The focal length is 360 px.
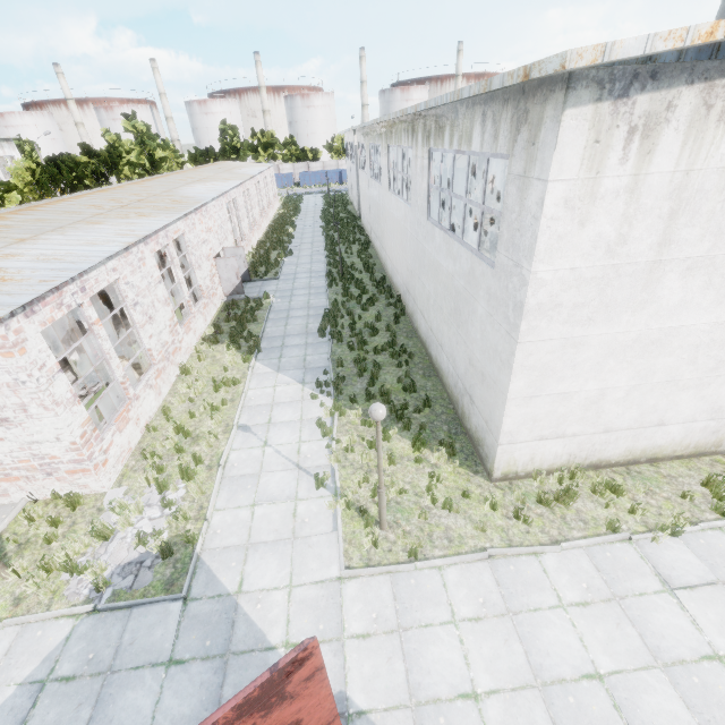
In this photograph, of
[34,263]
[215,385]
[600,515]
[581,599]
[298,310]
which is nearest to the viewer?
[581,599]

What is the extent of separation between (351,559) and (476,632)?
2598 millimetres

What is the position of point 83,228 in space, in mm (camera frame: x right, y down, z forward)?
(-9677, -4652, 12562)

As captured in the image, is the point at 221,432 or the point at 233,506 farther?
the point at 221,432

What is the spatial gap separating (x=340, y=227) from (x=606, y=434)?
31861 millimetres

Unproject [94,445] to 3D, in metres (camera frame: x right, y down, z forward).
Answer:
(-6.72, 2.09, 9.09)

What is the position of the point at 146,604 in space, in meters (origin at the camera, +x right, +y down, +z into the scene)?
(-4.13, 4.63, 6.93)

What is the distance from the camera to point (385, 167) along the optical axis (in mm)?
19094

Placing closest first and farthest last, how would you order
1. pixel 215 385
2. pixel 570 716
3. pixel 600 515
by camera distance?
pixel 570 716
pixel 600 515
pixel 215 385

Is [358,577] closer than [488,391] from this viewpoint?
Yes

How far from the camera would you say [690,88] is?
16.3 ft

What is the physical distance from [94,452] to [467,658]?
30.7 feet

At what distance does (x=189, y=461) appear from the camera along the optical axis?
10148 millimetres

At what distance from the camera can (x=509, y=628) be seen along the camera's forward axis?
6.31 metres

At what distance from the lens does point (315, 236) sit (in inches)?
1292

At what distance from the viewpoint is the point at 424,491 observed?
29.0ft

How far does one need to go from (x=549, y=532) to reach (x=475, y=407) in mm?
3202

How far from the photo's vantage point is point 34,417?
26.3ft

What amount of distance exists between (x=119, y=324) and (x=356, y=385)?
13.5m

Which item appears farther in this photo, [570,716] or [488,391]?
[488,391]

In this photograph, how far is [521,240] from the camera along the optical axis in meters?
6.32

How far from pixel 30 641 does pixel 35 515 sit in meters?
3.14

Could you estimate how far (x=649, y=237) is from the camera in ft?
19.7
